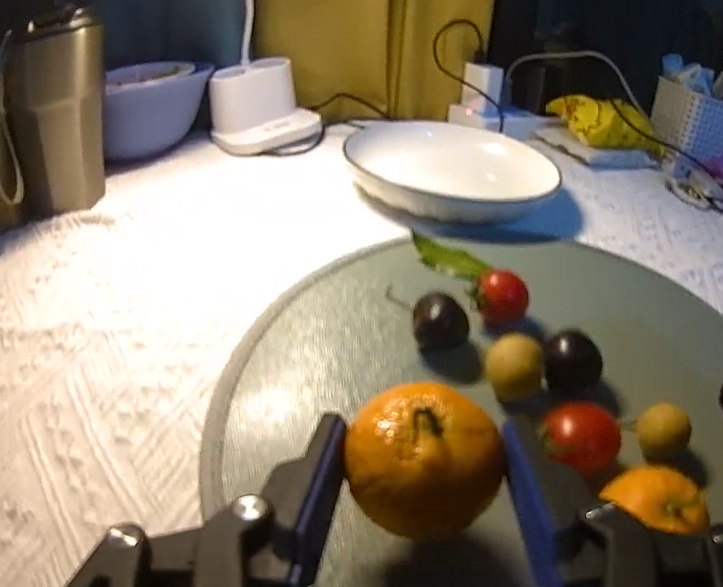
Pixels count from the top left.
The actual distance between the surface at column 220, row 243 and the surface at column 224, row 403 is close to 12.9 centimetres.
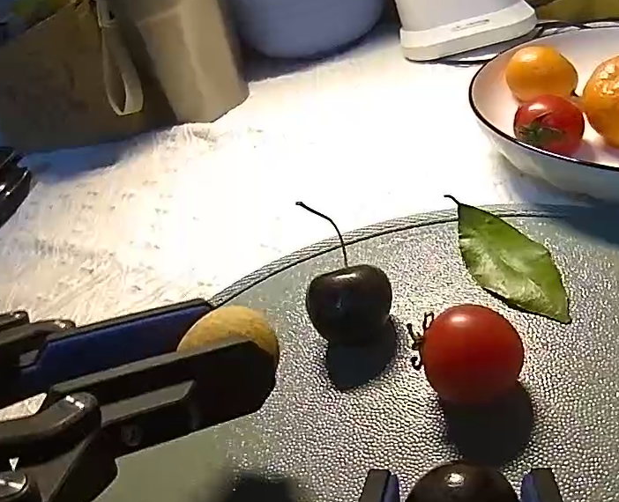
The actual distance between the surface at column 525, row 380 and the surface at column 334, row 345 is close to 6.7 centimetres.
